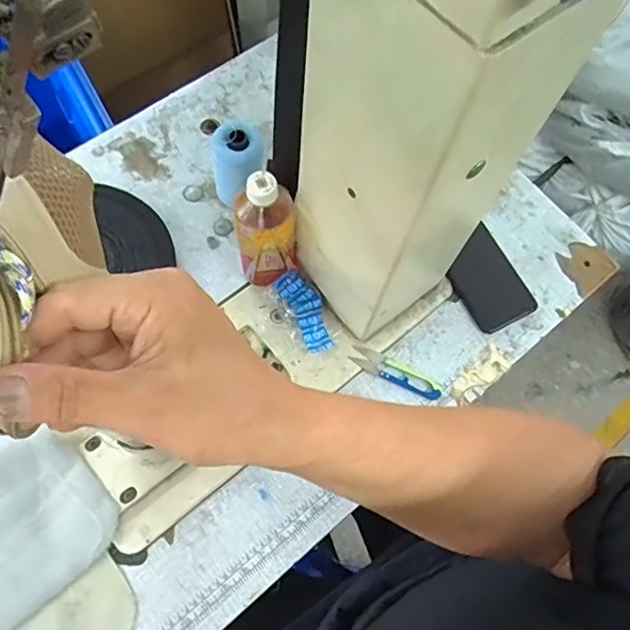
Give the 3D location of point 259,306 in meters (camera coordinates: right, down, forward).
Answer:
(-0.071, -0.011, 0.689)

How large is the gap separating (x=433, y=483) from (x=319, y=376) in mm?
379

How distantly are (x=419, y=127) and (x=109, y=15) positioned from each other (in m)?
1.43

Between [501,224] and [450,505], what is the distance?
0.55 meters

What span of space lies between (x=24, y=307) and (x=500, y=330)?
60.7 centimetres

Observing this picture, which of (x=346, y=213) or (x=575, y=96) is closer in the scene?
(x=346, y=213)

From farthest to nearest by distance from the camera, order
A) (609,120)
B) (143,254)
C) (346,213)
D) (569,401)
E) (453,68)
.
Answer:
1. (569,401)
2. (609,120)
3. (143,254)
4. (346,213)
5. (453,68)

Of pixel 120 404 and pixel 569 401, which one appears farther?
pixel 569 401

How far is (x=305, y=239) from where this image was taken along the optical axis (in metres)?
0.62

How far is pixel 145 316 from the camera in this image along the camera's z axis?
0.22 meters

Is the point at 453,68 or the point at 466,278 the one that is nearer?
the point at 453,68

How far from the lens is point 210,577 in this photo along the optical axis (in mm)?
579

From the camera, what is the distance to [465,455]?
0.29 meters

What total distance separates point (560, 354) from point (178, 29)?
1.36 meters

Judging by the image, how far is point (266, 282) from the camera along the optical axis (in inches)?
26.89

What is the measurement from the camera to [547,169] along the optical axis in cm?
129.5

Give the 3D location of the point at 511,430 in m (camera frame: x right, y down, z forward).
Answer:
(0.113, 0.066, 0.307)

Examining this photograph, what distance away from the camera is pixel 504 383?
4.644 ft

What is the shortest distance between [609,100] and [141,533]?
46.28 inches

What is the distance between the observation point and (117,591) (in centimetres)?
56.3

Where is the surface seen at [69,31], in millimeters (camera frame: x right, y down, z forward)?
(-86, -99, 187)

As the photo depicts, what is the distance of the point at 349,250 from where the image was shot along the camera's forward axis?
1.795 feet

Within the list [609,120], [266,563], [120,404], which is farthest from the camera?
[609,120]
